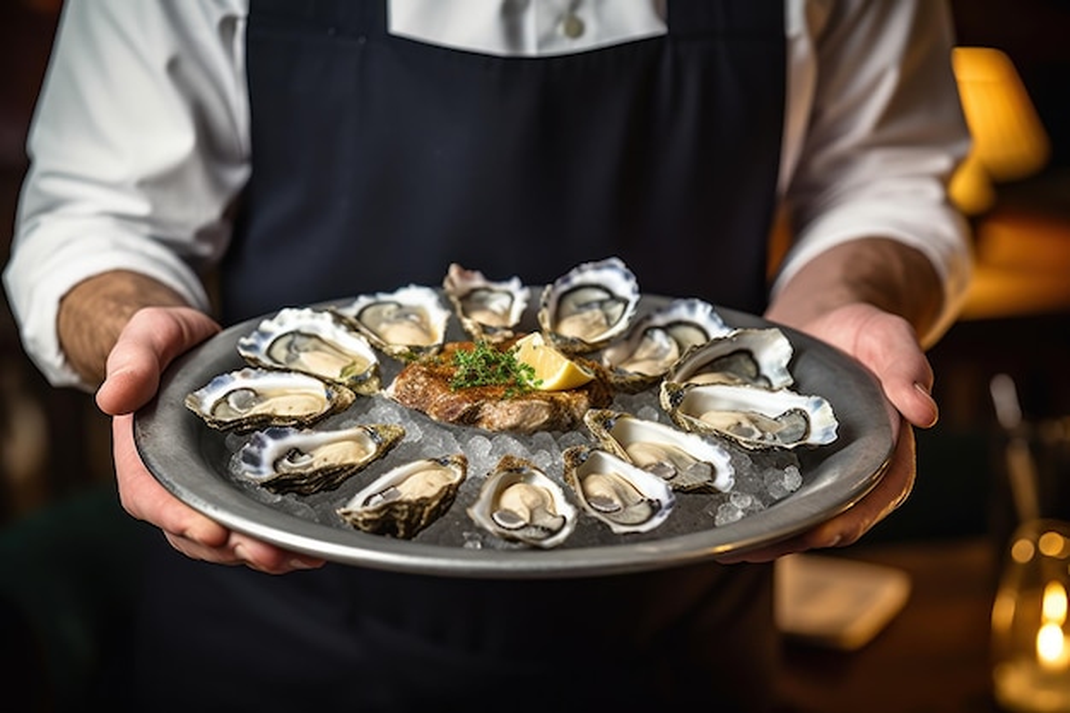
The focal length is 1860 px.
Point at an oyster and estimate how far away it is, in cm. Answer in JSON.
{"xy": [751, 414], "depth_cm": 100.9}
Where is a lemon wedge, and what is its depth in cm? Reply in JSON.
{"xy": [551, 365], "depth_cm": 99.5}
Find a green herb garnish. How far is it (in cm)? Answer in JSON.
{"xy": [493, 370], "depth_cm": 100.6}
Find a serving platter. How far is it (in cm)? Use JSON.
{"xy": [457, 534], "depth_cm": 89.1}
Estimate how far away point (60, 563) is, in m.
1.343
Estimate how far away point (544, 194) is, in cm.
118.0
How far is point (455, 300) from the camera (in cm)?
110.6
